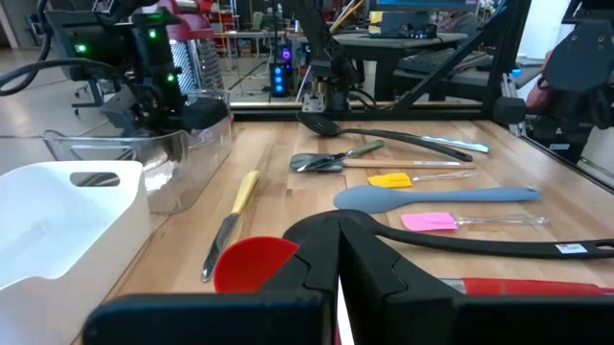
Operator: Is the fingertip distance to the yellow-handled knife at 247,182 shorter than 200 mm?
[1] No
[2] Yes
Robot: 1
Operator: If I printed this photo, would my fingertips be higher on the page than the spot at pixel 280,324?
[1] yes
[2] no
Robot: 1
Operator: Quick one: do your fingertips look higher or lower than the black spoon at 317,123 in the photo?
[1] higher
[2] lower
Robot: 2
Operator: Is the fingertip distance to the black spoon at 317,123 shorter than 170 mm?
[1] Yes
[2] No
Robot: 2
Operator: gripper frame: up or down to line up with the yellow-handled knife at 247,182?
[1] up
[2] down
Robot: 2
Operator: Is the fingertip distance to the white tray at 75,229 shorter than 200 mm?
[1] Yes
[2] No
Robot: 2
